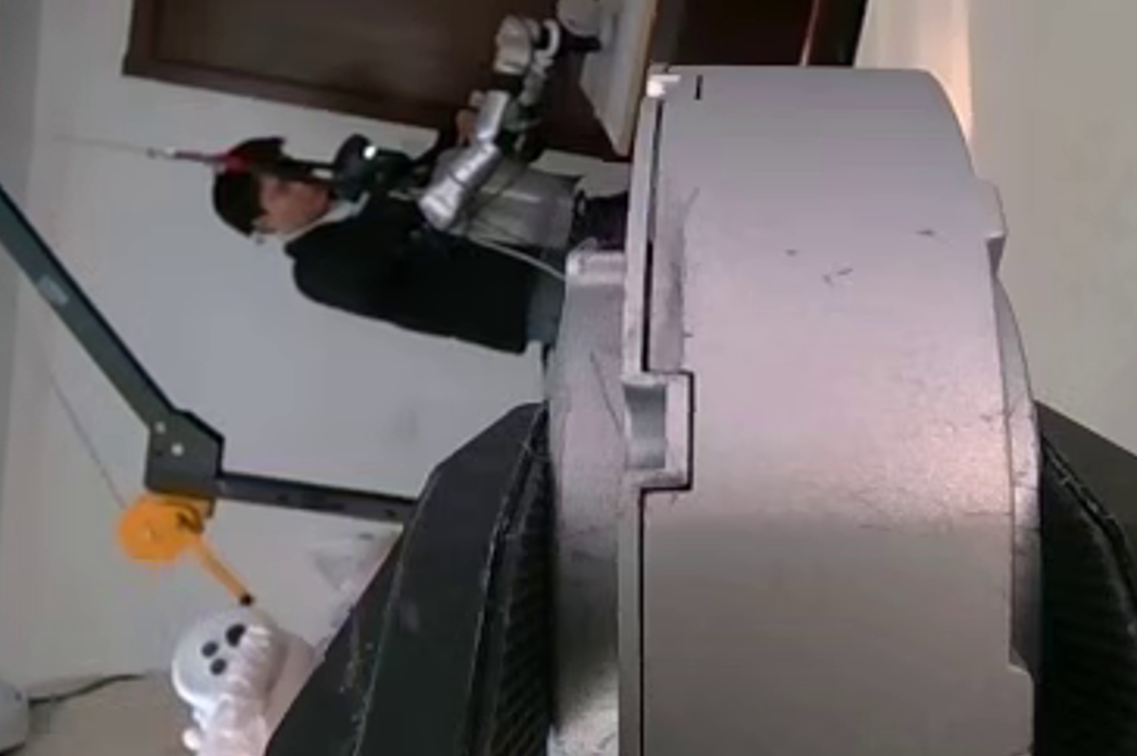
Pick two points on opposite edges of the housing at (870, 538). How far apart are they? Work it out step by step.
True size ≈ 2.6 cm
Endpoints: (623, 538), (1035, 538)
Apparent size = 1035 - 623 = 412 px
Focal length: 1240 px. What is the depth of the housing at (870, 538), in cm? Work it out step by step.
Distance from the camera = focal length × true size / apparent size = 1240 × 2.6 / 412 = 7.8 cm
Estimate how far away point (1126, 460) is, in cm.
8.4
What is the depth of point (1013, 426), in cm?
8.0
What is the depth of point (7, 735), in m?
0.877
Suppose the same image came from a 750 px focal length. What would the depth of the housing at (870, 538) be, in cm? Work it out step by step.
Distance from the camera = focal length × true size / apparent size = 750 × 2.6 / 412 = 4.7 cm
